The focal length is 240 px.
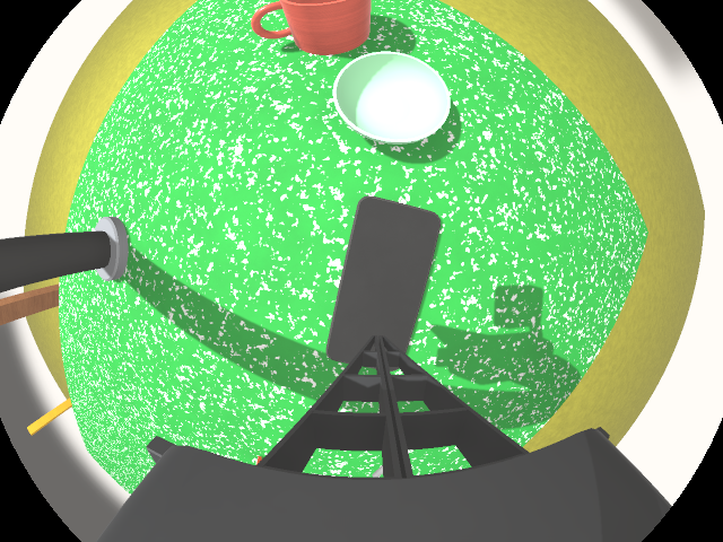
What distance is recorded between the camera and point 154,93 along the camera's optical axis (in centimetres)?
18.5

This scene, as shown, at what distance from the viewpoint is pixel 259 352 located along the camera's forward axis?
232 mm

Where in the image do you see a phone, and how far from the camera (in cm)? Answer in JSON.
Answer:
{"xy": [382, 276], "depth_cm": 21.3}

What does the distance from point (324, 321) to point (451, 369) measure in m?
0.145

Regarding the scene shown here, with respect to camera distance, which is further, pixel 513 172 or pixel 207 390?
pixel 207 390

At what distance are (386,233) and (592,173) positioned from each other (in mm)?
308

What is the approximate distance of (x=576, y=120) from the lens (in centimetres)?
19.2

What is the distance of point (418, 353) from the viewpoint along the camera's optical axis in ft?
0.761

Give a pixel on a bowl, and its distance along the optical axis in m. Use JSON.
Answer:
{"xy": [391, 97], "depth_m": 0.193}

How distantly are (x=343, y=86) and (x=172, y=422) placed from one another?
514 millimetres

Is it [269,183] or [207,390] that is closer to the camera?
[269,183]

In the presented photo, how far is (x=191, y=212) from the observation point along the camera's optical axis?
212mm

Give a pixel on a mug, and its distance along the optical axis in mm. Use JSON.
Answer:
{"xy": [320, 24], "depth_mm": 138}

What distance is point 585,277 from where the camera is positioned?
22.2cm

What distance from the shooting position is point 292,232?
215 millimetres

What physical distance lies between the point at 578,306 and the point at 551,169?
17.9 cm

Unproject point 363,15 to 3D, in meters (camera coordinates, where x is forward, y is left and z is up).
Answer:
(0.140, -0.002, 0.247)

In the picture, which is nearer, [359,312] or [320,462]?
[359,312]

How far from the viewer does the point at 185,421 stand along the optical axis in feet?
0.826

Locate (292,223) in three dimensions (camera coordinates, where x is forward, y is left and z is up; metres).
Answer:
(0.214, 0.064, 0.044)
